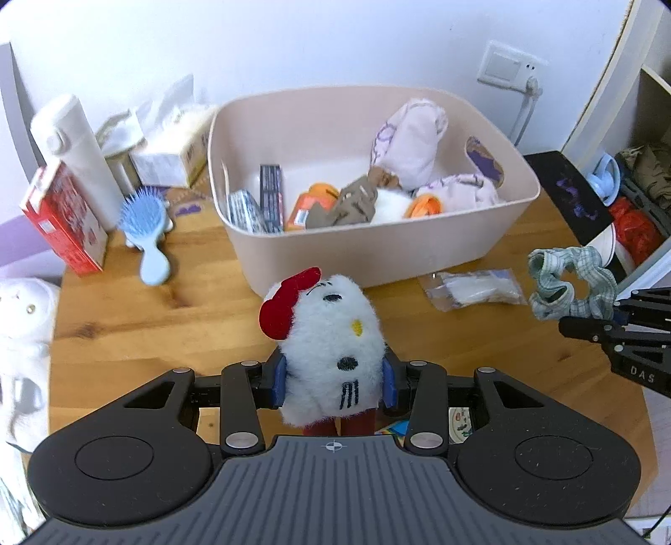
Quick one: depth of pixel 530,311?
Around 32.0 cm
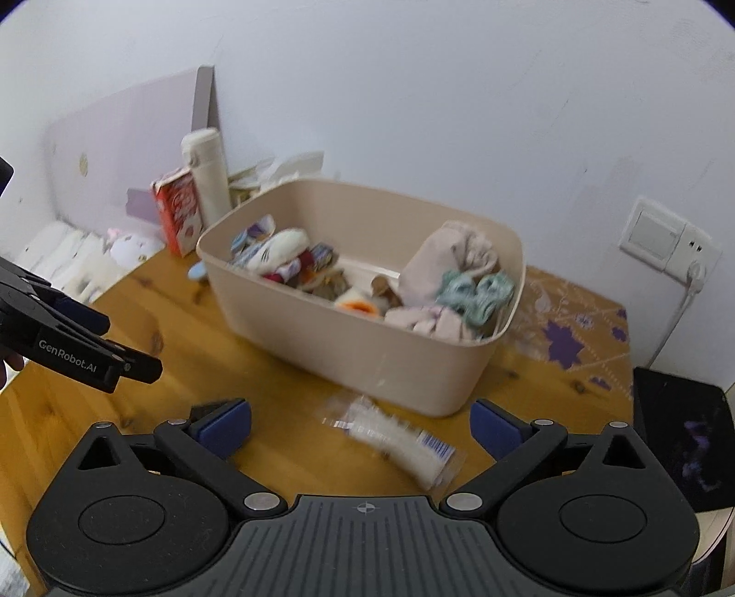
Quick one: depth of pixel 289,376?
Around 33.5 cm
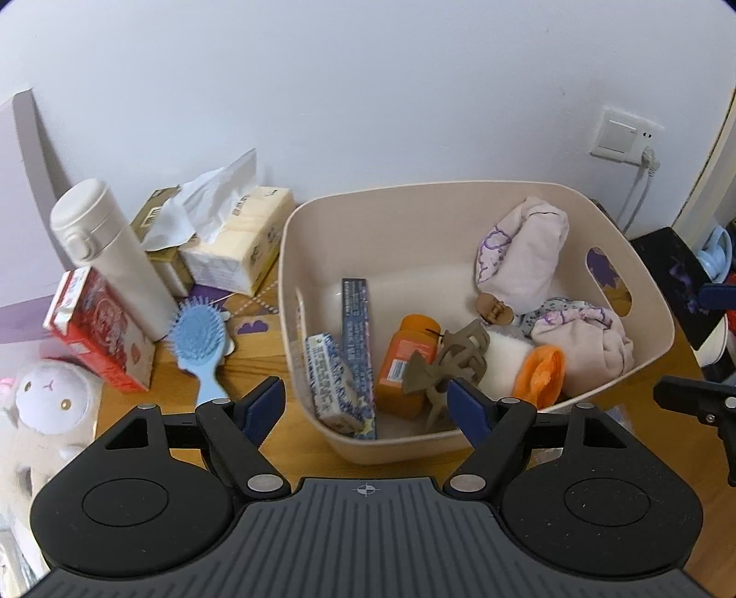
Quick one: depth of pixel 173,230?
Around 32.7 cm
